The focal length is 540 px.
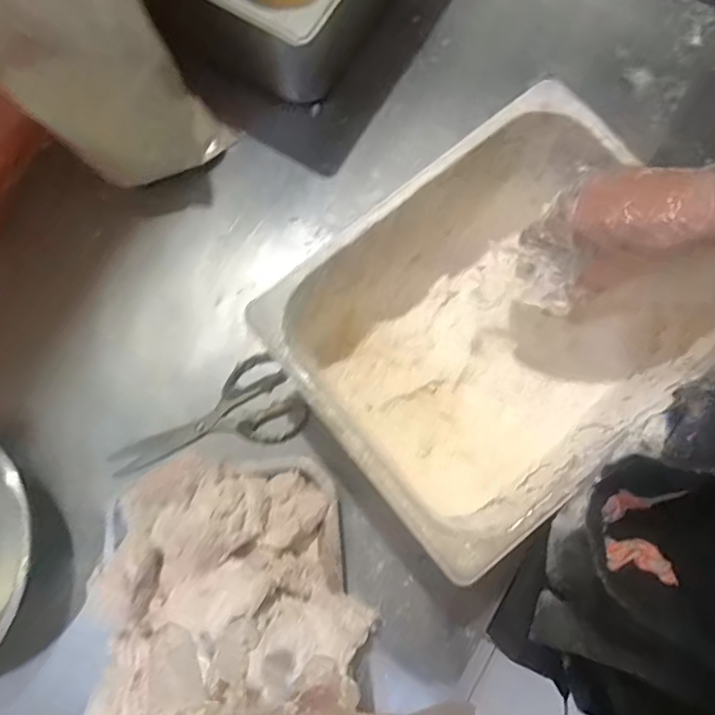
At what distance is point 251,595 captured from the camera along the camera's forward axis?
1.383ft

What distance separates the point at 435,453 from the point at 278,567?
18.0cm

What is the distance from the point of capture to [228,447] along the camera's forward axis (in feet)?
1.752

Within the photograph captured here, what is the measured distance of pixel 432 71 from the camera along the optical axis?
658 mm

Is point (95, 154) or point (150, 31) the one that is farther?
point (95, 154)

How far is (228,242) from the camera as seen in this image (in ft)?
1.963

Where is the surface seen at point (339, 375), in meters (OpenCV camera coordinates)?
(-0.017, 0.019, 0.538)

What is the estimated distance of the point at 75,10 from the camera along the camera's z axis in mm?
427

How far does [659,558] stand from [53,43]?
0.567 meters

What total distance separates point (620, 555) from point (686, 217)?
0.222 m

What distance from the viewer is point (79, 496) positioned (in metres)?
0.549

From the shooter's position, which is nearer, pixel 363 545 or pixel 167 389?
pixel 363 545

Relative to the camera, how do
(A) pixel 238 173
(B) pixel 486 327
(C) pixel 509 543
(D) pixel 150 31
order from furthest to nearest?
(A) pixel 238 173, (B) pixel 486 327, (D) pixel 150 31, (C) pixel 509 543

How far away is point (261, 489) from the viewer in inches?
19.39

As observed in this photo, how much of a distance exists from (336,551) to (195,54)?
20.24 inches

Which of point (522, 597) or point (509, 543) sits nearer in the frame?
point (509, 543)

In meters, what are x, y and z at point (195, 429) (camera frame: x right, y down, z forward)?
(-0.163, 0.074, 0.543)

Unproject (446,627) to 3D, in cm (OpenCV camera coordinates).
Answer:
(8.4, 25.8, 49.6)

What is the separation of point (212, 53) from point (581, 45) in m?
0.416

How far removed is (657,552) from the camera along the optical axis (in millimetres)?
287

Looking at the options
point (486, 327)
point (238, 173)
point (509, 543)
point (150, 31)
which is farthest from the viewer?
point (238, 173)

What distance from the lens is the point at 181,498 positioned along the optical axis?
473 millimetres

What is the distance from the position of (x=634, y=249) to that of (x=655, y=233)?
19mm
